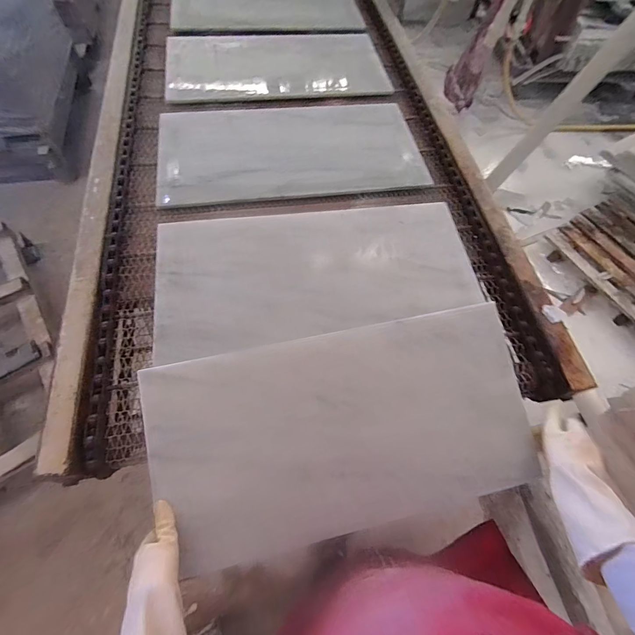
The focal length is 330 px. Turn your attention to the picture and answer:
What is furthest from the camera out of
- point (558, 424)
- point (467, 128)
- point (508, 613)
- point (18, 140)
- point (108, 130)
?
point (467, 128)

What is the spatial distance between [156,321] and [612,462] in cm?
142.4

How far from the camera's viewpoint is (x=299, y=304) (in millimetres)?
589

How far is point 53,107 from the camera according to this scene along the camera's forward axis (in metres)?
1.38

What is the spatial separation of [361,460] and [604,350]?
1446 millimetres

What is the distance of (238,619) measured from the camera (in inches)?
36.91

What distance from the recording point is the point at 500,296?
2.130 ft

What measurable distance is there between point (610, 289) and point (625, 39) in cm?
89.9

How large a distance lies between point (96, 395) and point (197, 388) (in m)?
0.15

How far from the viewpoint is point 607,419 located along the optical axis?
3.508ft

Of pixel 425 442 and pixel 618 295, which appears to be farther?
pixel 618 295

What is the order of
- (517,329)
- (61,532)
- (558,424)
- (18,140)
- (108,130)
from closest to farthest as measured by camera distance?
1. (558,424)
2. (517,329)
3. (108,130)
4. (61,532)
5. (18,140)

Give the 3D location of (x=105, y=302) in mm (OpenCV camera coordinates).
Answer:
(-372, -26, 575)

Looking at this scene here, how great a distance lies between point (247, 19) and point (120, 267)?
949 millimetres

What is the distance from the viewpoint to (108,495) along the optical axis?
1.05m

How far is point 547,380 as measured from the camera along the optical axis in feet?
1.90

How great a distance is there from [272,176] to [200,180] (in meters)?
0.15

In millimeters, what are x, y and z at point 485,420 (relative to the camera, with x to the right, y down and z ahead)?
(295, 181, 578)

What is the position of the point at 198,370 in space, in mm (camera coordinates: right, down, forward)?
(-194, 87, 537)

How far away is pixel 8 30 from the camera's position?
1194 millimetres

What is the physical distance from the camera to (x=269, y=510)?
0.51 meters

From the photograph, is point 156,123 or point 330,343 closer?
point 330,343

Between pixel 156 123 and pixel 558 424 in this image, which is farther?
pixel 156 123
